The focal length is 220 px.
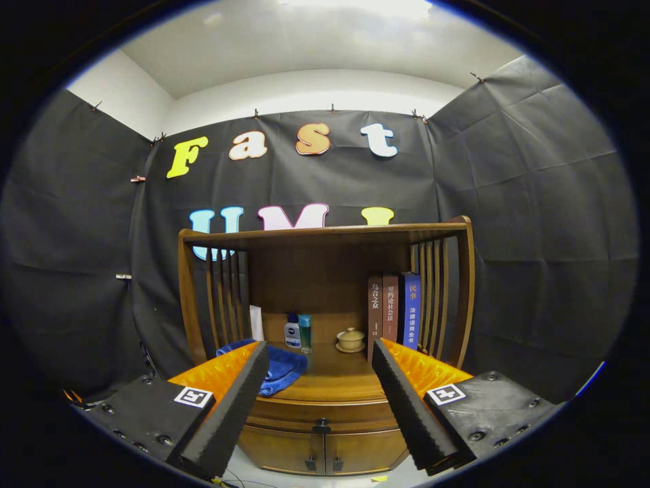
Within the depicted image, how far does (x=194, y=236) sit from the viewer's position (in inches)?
14.99

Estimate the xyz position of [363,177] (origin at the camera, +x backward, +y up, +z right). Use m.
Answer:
(-1.136, 0.409, 0.206)

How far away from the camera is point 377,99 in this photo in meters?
1.283

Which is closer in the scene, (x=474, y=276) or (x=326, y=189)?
(x=474, y=276)

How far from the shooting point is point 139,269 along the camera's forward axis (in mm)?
991

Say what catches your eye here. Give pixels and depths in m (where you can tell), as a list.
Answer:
- slim teal bottle (305, 332): 0.601 m
- saucer (357, 350): 0.567 m
- small dark knob (322, 426)
- wooden hutch (322, 237)
- blue cloth (283, 369): 0.408 m

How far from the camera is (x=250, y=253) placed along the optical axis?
28.76 inches

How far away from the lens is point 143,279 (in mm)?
991

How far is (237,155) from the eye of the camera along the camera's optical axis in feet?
3.772

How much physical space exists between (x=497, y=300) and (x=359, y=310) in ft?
2.059

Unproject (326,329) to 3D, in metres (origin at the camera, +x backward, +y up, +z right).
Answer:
(-0.676, -0.317, 0.007)

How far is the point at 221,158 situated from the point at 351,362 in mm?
1343

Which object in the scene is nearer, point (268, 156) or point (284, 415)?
point (284, 415)

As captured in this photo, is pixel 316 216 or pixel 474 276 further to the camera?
pixel 316 216

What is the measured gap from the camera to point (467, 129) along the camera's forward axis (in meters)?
0.891

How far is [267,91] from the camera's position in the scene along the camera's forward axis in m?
1.302

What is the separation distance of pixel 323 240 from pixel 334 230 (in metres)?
0.106

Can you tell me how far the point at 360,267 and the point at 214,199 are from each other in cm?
90.5
